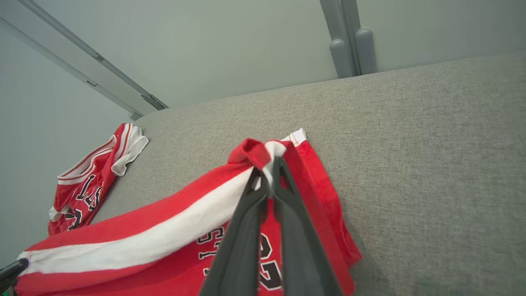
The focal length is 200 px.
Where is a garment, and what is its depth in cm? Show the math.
Location: (86, 180)
Edge pixels: (49, 234), (129, 123)
Size in the image = √((129 - 49)² + (234 - 123)²) = 137 px
Actual size ≈ 26.7 cm
Depth = focal length · actual size / size in the image = 200 · 26.7 / 137 = 39.0 cm
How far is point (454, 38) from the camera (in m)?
0.412
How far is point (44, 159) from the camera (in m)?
0.739
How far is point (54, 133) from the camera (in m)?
0.766
